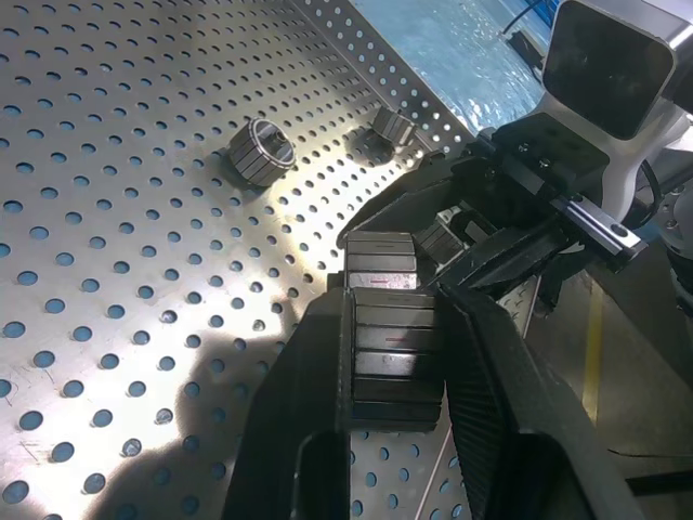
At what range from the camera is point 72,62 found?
238 millimetres

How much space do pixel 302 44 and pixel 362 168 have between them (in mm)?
137

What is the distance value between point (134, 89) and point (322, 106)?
5.99 inches

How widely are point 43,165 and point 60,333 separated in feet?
0.283

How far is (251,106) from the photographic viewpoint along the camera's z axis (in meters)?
0.307

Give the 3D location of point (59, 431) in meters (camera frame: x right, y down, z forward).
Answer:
(-0.105, 0.061, 0.152)

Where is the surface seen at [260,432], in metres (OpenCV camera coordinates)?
(-0.013, 0.025, 0.061)

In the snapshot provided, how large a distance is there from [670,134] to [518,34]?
2.401 ft

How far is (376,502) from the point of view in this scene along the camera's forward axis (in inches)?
8.13

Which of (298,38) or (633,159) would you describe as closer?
(633,159)

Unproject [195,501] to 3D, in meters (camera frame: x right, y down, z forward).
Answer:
(-0.060, 0.093, 0.164)

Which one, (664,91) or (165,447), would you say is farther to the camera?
(165,447)

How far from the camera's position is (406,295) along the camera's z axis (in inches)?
3.96

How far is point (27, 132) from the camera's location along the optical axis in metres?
0.205

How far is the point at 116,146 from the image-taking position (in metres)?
0.226

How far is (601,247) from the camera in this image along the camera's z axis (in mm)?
152

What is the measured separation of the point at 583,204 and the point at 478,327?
119 millimetres

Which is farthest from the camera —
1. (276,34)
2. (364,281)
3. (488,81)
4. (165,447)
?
(488,81)

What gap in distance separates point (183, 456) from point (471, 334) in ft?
0.475

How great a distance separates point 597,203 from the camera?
0.586 ft

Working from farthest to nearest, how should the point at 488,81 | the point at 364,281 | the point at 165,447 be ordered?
the point at 488,81 → the point at 165,447 → the point at 364,281

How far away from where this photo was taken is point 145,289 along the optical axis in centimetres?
19.6

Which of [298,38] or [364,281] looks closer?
[364,281]
